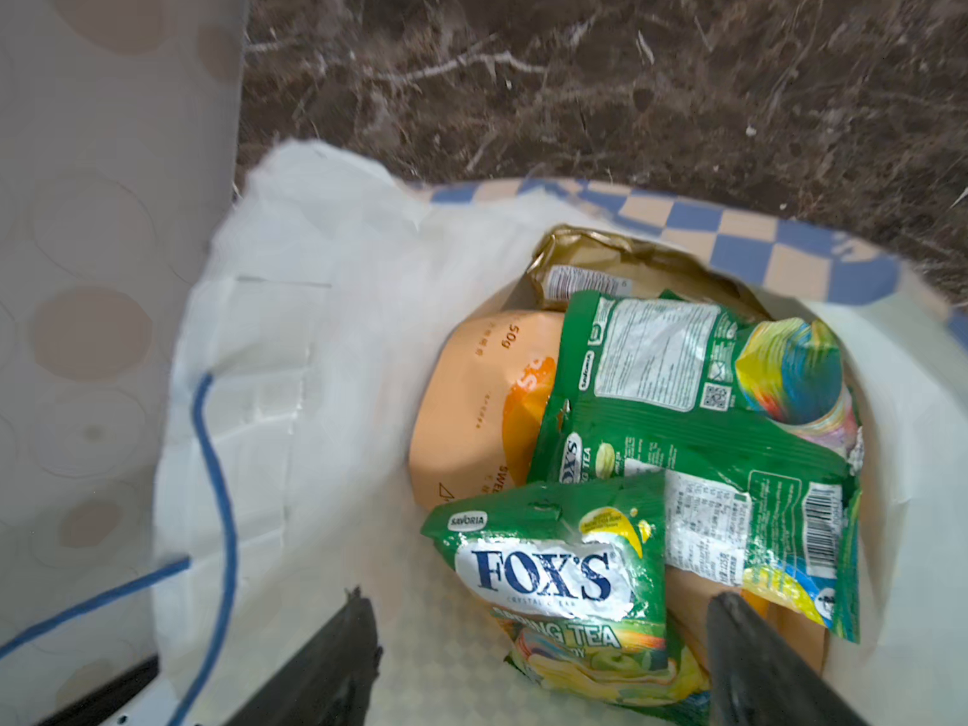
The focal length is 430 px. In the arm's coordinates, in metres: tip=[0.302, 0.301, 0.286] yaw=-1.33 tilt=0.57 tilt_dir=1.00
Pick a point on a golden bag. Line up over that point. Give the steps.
Golden bag: pixel (594, 267)
Spot straight below the gripper: (641, 470)
Gap right in the image ≈ -0.047 m
Gap up in the image ≈ 0.104 m
Image right, in the arm's axes = (cos(yaw), sin(yaw)) = (cos(-1.33), sin(-1.33)) = (0.238, -0.971)
Image up, in the arm's axes = (-sin(yaw), cos(yaw)) = (0.971, 0.238)
Move = gap right * image right + gap up * image up = -0.047 * (0.238, -0.971) + 0.104 * (0.971, 0.238) = (0.090, 0.070) m
Target = tip + move = (0.302, 0.301) + (0.090, 0.070) = (0.392, 0.371) m
Length of the move = sqrt(0.090^2 + 0.070^2) = 0.114 m
Lined up already (within 0.02 m)? 0.114 >= 0.02, so no
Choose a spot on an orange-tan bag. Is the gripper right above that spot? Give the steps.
Orange-tan bag: pixel (475, 420)
Spot straight below the gripper: (641, 470)
Gap right in the image ≈ -0.102 m
Gap up in the image ≈ 0.013 m
Image right, in the arm's axes = (cos(yaw), sin(yaw)) = (cos(-1.33), sin(-1.33)) = (0.238, -0.971)
Image up, in the arm's axes = (-sin(yaw), cos(yaw)) = (0.971, 0.238)
Move = gap right * image right + gap up * image up = -0.102 * (0.238, -0.971) + 0.013 * (0.971, 0.238) = (-0.012, 0.102) m
Target = tip + move = (0.302, 0.301) + (-0.012, 0.102) = (0.290, 0.403) m
Length of the move = sqrt((-0.012)^2 + 0.102^2) = 0.103 m
Lined up (within 0.02 m)? 0.103 >= 0.02, so no
